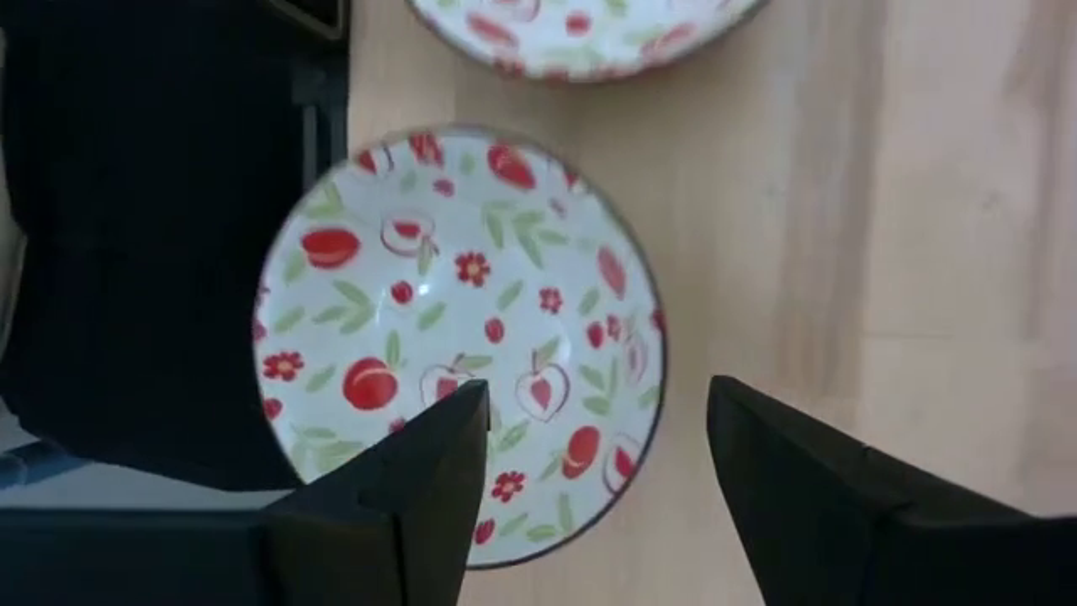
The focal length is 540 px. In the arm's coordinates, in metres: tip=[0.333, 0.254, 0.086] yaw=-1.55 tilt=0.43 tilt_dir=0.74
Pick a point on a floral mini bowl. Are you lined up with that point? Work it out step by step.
Floral mini bowl: at (455, 271)
Going straight down, the gripper lands at: (616, 370)
Error right in the picture ≈ -0.056 m
Error up in the picture ≈ 0.027 m
Picture right, in the arm's axes = (cos(yaw), sin(yaw)) = (cos(-1.55), sin(-1.55)) = (0.021, -1.000)
Picture up, in the arm's axes = (-sin(yaw), cos(yaw)) = (1.000, 0.021)
Move = error right × picture right + error up × picture up = -0.056 × (0.021, -1.000) + 0.027 × (1.000, 0.021) = (0.026, 0.057) m
New position = tip + move = (0.333, 0.254) + (0.026, 0.057) = (0.359, 0.311) m
Distance to move = √(0.026² + 0.057²) = 0.063 m
Lined up (within 0.02 m)? 0.063 ≥ 0.02, so no
